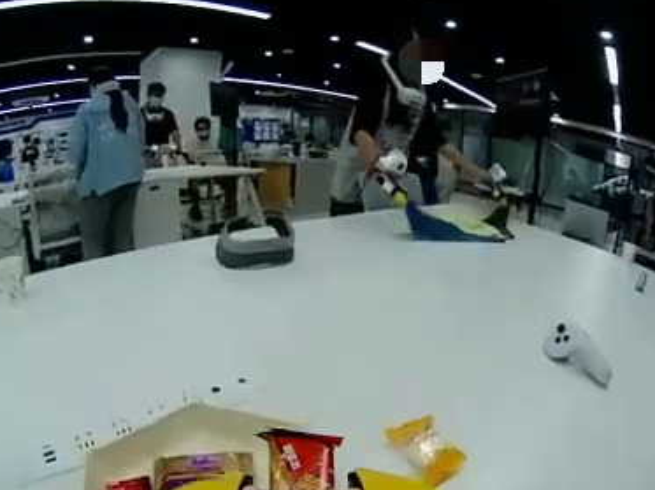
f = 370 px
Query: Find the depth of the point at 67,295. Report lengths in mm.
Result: 557 millimeters
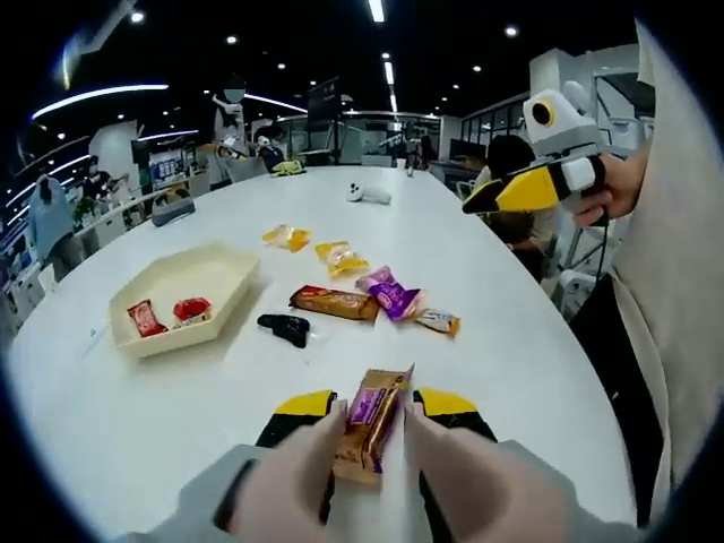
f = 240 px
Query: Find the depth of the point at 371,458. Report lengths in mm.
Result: 99 millimeters
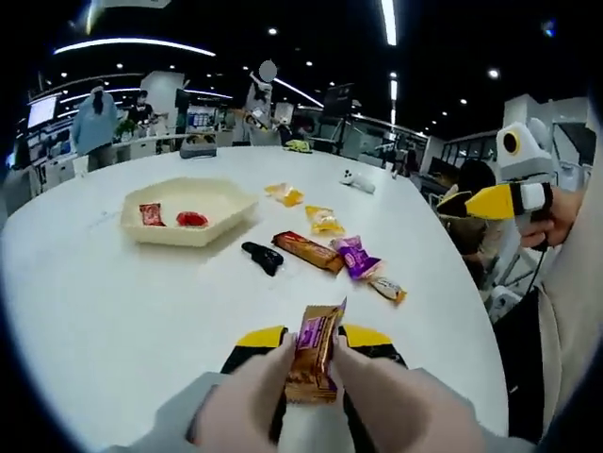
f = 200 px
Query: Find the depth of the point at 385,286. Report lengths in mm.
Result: 193 millimeters
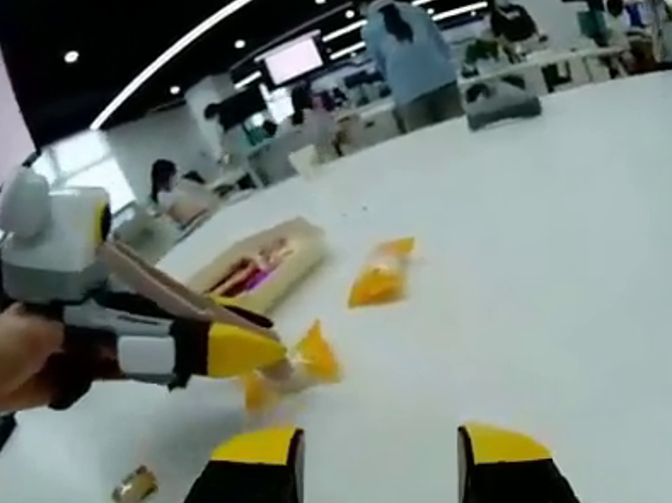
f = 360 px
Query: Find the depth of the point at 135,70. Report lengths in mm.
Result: 3887 millimeters
